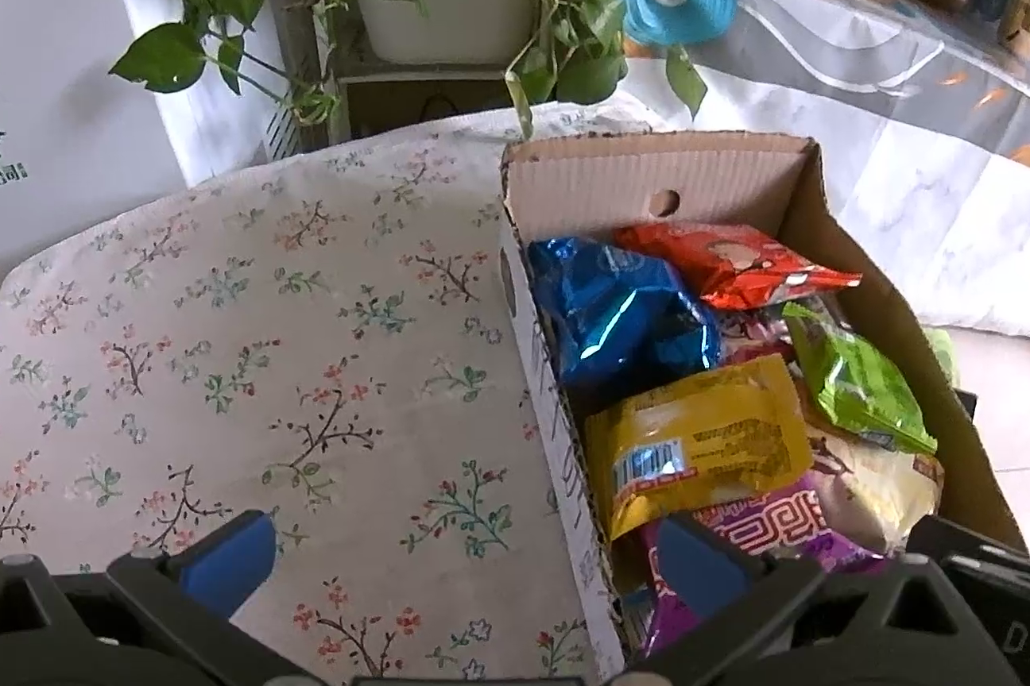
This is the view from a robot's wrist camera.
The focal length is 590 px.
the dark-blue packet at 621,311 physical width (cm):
5.5
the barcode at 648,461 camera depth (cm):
19.0
